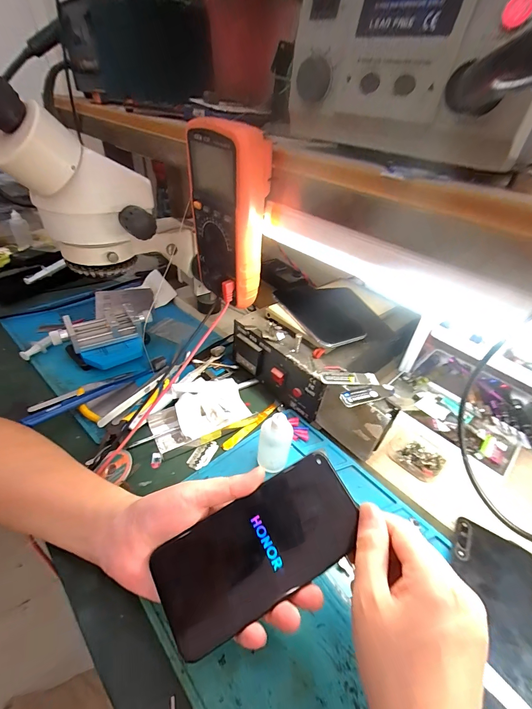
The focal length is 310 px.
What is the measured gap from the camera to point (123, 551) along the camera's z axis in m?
0.238

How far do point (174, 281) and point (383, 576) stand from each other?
615mm

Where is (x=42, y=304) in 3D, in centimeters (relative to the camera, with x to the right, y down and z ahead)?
(-41.0, -9.1, 57.8)

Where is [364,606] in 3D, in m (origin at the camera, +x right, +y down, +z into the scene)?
(0.061, 0.155, 0.193)

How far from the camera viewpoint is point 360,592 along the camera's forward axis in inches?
7.85

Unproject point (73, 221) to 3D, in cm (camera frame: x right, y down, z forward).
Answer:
(-21.0, -14.6, 34.4)

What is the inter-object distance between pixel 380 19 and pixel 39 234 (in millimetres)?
793

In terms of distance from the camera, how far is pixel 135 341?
0.491 m

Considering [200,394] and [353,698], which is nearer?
[353,698]

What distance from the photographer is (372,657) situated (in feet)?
0.573

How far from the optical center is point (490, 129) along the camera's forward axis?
0.200m

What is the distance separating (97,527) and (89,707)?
287mm

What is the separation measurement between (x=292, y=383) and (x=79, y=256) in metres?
0.305

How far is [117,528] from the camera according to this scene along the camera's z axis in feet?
0.805

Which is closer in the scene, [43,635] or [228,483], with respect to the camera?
[228,483]

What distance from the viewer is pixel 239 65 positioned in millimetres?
511

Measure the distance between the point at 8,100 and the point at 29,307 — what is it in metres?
0.378

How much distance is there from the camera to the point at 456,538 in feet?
1.049

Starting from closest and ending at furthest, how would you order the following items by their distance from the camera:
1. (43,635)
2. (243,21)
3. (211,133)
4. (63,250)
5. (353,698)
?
(353,698) < (211,133) < (63,250) < (243,21) < (43,635)

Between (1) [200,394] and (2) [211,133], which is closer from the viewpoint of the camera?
(2) [211,133]

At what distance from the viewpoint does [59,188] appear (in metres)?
0.326

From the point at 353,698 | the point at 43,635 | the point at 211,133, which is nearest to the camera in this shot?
the point at 353,698

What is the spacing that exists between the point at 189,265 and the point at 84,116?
1.229ft
